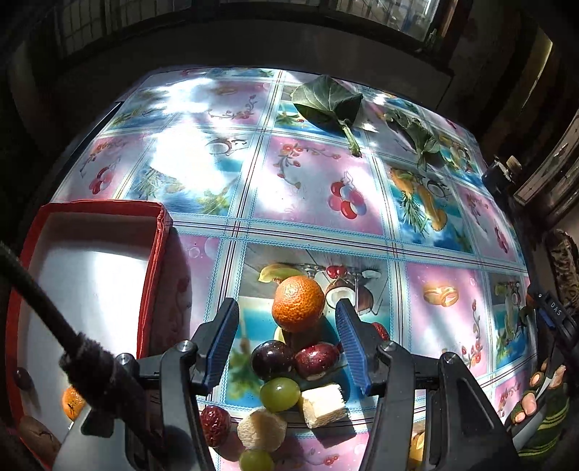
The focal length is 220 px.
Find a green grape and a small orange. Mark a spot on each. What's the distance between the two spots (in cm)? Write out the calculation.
Green grape: at (280, 393), depth ≈ 11.0 cm
Small orange: at (300, 300), depth ≈ 12.4 cm
Difference in the image plane ≈ 5.7 cm
Depth difference = 12.4 − 11.0 = 1.4 cm
Total distance = √(difference in the image plane² + depth difference²) = √(5.7² + 1.4²) = 5.9 cm
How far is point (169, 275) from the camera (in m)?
0.154
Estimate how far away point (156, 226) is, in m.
0.167
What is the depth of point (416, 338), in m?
0.153
